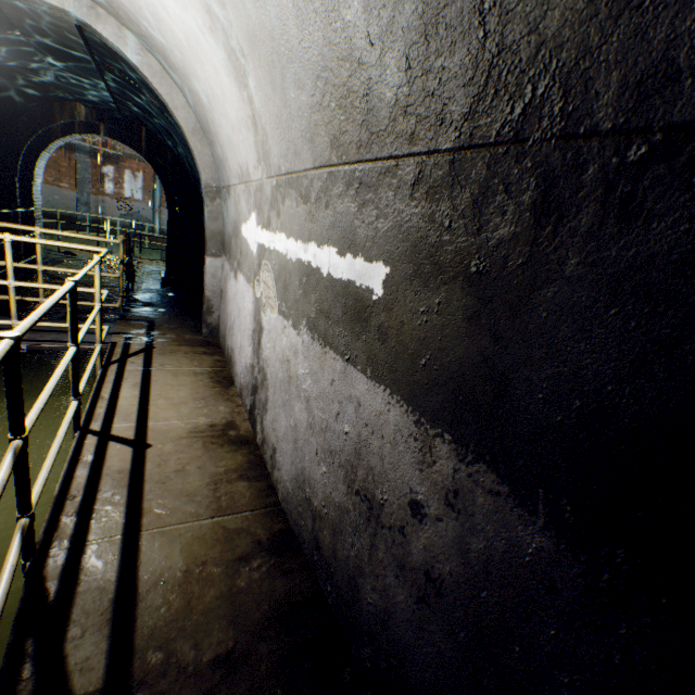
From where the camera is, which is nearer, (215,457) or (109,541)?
(109,541)

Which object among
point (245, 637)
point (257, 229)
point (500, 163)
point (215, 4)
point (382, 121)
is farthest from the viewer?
point (257, 229)

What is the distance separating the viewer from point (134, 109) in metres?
8.07

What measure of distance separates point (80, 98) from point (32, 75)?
1102mm

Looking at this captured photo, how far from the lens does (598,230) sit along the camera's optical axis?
0.79 metres

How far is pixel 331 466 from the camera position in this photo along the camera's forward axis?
1922mm

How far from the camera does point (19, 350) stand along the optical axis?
5.01ft

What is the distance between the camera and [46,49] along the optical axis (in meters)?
5.39

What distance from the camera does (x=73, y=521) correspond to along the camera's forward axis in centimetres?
210

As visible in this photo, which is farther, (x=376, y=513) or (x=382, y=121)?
(x=376, y=513)

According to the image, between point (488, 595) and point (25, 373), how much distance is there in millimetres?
6894

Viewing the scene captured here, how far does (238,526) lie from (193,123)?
191 inches

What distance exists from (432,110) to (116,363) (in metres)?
4.37

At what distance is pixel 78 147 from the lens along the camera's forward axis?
776 inches

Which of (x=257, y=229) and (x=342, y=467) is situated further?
(x=257, y=229)

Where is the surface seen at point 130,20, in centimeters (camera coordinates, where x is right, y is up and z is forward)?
(-227, 344, 365)

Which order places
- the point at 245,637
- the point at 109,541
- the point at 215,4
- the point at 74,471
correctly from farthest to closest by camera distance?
the point at 74,471 → the point at 215,4 → the point at 109,541 → the point at 245,637

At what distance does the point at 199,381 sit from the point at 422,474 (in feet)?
11.3

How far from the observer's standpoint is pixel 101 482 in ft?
7.93

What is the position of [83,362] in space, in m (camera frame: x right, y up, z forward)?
(-4.60, -0.25, 6.04)

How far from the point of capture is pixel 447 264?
1153 mm

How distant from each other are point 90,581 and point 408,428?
186 centimetres

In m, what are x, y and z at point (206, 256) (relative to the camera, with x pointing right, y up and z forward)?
(-2.09, 1.35, 5.16)
